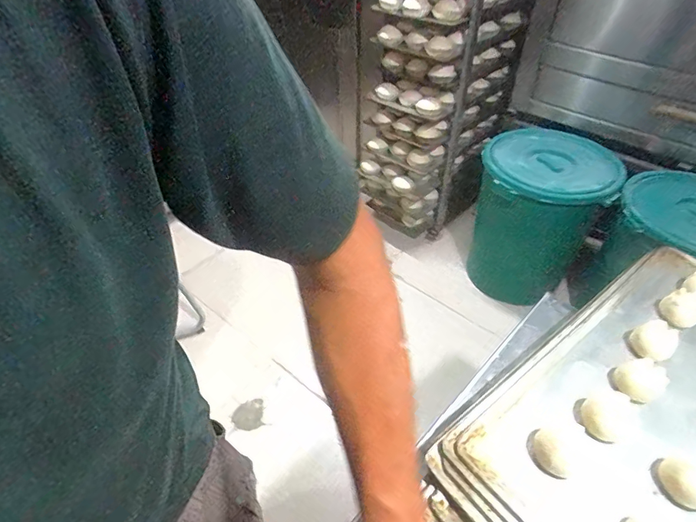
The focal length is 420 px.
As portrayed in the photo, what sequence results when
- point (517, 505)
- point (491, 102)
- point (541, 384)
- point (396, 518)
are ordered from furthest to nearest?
1. point (491, 102)
2. point (541, 384)
3. point (517, 505)
4. point (396, 518)

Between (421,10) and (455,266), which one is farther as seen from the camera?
(455,266)

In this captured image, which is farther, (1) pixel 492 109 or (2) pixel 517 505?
(1) pixel 492 109

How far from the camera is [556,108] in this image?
5.332 ft

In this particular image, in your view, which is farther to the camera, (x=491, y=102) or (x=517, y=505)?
(x=491, y=102)

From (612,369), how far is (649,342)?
48 millimetres

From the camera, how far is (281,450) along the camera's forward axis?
123.8cm

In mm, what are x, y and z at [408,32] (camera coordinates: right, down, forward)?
(197, -740, 1351)

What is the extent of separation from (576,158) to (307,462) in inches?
49.48

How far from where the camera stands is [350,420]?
0.312 metres

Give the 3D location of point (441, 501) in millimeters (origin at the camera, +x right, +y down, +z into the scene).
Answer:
(80, 205, 356)

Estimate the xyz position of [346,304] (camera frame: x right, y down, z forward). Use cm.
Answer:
(-0.1, 3.2, 30.5)

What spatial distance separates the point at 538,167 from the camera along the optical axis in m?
1.428

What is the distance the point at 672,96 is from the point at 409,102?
830 mm

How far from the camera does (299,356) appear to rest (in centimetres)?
138.6

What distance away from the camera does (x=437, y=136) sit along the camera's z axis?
4.991 feet

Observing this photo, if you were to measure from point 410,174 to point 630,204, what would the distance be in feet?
2.410

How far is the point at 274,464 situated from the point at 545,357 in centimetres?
100.2

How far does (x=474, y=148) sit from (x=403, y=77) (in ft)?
1.490

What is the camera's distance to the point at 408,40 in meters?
1.366

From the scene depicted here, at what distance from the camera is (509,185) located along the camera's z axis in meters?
1.312

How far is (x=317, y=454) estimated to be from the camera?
3.965 feet

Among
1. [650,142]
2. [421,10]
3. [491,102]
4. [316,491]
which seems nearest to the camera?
[316,491]
